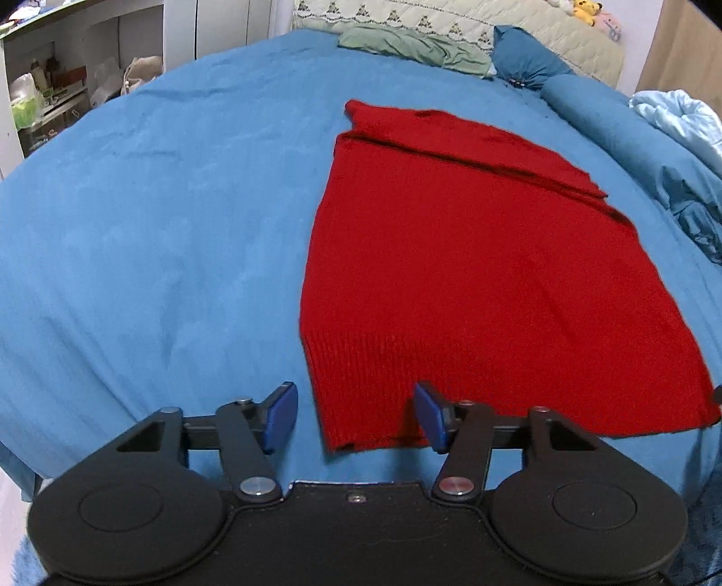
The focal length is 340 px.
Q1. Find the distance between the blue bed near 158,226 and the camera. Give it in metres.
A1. 0.226 metres

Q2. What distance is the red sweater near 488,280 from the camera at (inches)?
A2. 9.8 inches

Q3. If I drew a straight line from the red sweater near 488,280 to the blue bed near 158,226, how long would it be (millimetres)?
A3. 263 millimetres

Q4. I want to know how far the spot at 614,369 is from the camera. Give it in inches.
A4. 8.4 inches

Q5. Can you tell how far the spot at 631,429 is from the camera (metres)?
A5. 0.182 metres

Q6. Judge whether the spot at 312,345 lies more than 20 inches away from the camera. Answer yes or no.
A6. No

